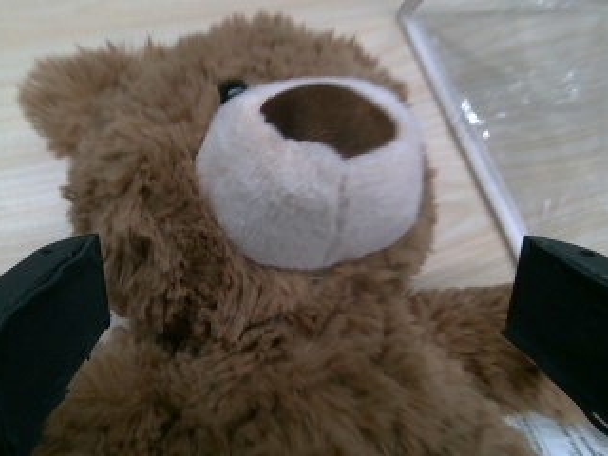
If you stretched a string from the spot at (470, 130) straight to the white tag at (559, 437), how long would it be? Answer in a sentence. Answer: The white tag at (559, 437) lies at a distance from the spot at (470, 130) of about 6.8 in.
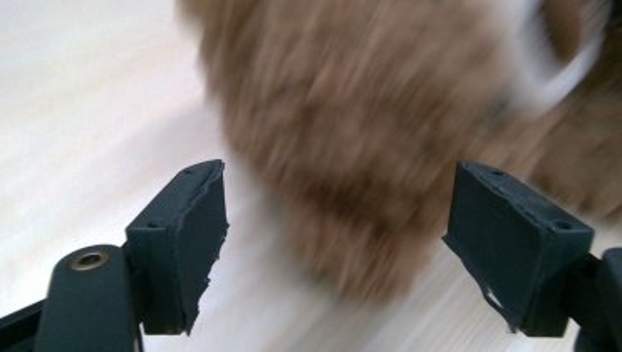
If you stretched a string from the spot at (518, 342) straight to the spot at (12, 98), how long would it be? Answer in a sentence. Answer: The spot at (12, 98) lies at a distance from the spot at (518, 342) of about 11.2 in.
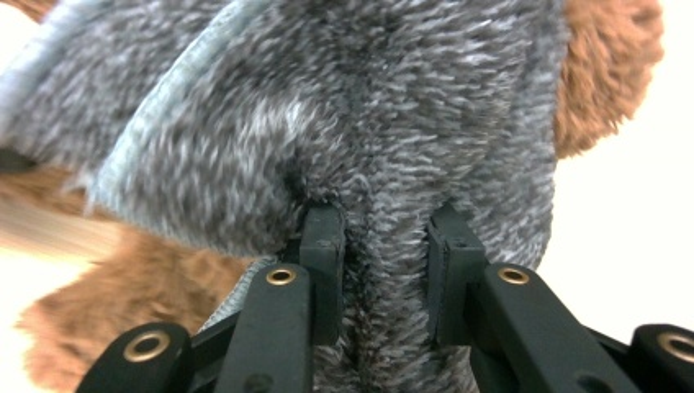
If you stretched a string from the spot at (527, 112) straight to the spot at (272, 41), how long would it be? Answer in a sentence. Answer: The spot at (272, 41) lies at a distance from the spot at (527, 112) of about 2.7 in.
